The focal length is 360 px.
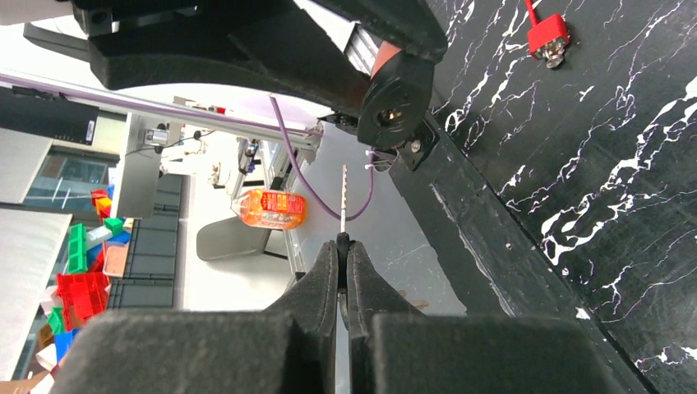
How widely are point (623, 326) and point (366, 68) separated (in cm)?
60.8

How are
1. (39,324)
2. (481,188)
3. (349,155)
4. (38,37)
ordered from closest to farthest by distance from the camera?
(38,37) → (481,188) → (349,155) → (39,324)

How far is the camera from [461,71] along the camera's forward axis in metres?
0.485

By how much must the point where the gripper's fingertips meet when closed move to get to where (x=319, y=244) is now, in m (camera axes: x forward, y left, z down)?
(0.673, 0.061, 0.083)

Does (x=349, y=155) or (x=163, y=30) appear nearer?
(x=163, y=30)

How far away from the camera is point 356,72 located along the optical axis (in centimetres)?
17.9

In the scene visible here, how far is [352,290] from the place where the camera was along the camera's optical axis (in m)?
0.091

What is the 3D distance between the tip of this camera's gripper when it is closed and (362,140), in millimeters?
51

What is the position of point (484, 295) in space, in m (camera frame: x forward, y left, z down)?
(0.404, -0.154, 0.108)

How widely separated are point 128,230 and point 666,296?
9.139ft

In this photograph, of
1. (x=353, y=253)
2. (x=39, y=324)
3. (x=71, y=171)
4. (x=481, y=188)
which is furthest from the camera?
(x=71, y=171)

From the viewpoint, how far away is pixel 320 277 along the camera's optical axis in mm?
100

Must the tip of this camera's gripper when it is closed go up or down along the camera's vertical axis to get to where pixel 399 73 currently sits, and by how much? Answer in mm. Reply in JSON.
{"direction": "up", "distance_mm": 65}

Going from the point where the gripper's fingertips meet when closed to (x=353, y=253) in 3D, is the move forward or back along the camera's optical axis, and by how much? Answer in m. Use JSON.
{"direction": "back", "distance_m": 0.027}

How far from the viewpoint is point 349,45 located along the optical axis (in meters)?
0.814

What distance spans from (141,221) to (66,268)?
507 millimetres

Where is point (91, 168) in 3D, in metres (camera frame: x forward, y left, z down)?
(3.024, 2.208, -0.274)

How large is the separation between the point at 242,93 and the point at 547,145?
0.653 m

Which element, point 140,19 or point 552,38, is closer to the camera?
point 140,19

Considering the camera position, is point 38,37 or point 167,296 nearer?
point 38,37

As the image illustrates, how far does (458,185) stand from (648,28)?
238 millimetres

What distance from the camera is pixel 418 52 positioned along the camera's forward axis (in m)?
0.135

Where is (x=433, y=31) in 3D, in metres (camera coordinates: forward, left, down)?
(0.136, -0.033, -0.065)

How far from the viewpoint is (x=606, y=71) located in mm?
320

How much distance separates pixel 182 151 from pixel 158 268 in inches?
49.08

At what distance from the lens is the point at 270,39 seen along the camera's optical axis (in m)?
0.160

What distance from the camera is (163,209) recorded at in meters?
2.620
